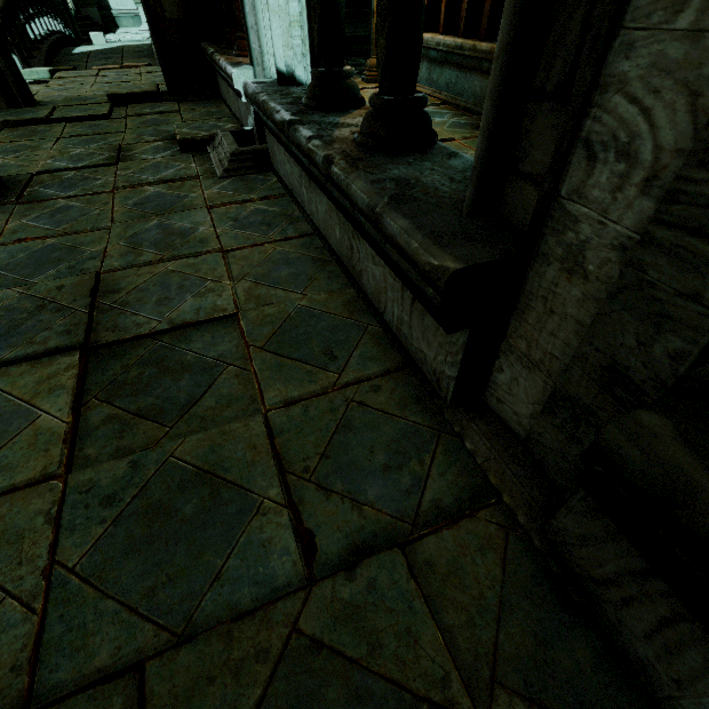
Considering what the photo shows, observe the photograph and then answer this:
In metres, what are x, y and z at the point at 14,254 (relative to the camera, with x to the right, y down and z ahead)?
(-2.53, -0.75, 2.75)

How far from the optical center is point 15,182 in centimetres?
367

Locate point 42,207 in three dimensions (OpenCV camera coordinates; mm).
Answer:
(-2809, -1326, 3324)

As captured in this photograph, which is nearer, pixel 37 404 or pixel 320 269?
pixel 37 404

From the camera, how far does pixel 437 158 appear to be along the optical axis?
1.78m

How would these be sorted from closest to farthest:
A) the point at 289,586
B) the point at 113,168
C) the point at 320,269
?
the point at 289,586, the point at 320,269, the point at 113,168

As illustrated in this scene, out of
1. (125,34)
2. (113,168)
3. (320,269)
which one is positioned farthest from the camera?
(125,34)

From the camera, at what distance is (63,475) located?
4.83 ft

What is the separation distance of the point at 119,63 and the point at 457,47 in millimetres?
10228

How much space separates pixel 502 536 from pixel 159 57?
8177 mm

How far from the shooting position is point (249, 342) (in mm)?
1998

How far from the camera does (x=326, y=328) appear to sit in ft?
6.78

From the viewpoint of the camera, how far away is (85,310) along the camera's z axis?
7.15ft

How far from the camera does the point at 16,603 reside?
45.9 inches

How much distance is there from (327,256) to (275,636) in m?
2.22

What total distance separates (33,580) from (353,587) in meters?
1.06

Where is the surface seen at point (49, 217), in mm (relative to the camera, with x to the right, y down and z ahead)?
(-2620, -1176, 3170)

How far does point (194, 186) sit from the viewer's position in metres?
3.62

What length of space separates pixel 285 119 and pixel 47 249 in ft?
6.74

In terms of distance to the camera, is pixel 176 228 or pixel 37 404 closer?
pixel 37 404

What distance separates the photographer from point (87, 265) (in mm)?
2593

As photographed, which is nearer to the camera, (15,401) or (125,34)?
(15,401)

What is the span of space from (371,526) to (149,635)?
29.0 inches
